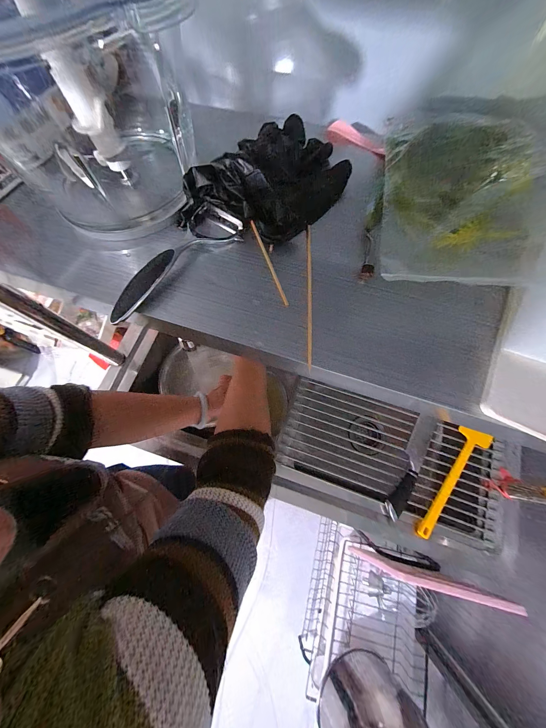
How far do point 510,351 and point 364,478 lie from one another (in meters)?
0.438

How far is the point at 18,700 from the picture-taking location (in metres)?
0.133

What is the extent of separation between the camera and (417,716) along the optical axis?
51.0 centimetres

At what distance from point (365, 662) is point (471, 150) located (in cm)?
100.6

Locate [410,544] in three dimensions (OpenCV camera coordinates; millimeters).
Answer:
(279, 368, 507)

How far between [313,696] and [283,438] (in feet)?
2.677

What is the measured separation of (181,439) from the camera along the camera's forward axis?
0.569 metres

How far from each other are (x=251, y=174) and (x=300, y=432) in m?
0.489

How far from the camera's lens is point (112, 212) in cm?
28.6

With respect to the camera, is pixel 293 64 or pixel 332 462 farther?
pixel 332 462

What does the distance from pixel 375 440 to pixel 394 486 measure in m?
0.094

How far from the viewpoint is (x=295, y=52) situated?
0.893ft

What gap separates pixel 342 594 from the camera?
690 mm

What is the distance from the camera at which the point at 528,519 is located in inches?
27.19

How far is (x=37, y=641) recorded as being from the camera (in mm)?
156

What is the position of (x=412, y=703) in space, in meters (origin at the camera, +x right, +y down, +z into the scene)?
(0.299, 0.729, 0.534)

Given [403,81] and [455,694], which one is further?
[455,694]

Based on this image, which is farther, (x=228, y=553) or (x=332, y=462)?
(x=332, y=462)

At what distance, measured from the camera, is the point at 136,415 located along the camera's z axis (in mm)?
446

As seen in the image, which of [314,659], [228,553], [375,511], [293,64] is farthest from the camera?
[314,659]

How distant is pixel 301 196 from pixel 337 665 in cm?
100.2

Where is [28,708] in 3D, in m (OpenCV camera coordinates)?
(-0.129, 0.182, 0.131)

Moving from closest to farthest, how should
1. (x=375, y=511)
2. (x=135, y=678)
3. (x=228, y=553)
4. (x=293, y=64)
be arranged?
1. (x=135, y=678)
2. (x=228, y=553)
3. (x=293, y=64)
4. (x=375, y=511)
